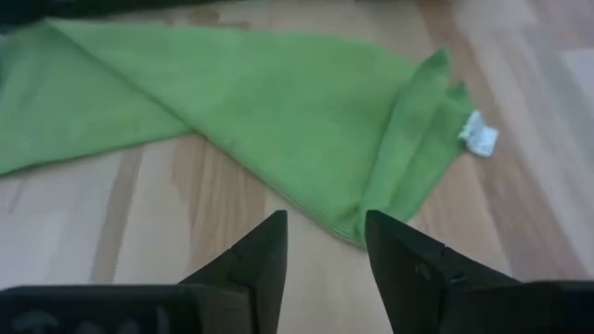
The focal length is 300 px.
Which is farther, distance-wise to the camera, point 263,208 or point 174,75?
point 174,75

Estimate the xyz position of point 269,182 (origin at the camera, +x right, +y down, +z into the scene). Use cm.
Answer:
(-1.9, 0.9, 20.0)

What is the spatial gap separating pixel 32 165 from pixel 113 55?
0.357ft

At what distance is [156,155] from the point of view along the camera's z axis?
218 mm

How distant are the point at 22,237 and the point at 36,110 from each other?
0.348ft

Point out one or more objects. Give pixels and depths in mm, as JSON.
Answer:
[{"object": "white tag", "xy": [478, 135], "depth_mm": 202}]

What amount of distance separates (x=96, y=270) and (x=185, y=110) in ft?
0.399

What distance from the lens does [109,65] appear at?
0.833ft

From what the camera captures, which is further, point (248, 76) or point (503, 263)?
point (248, 76)

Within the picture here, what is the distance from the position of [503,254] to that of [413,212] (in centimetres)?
5.3

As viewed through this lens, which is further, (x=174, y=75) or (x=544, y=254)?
(x=174, y=75)

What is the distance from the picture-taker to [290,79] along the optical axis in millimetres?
239

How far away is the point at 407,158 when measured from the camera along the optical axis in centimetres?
19.3

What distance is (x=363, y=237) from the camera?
6.85 inches

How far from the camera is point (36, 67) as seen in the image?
0.845ft

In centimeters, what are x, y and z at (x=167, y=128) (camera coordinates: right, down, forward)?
(-9.9, -3.0, 22.7)

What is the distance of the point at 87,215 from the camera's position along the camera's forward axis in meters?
0.199

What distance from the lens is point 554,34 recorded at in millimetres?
242
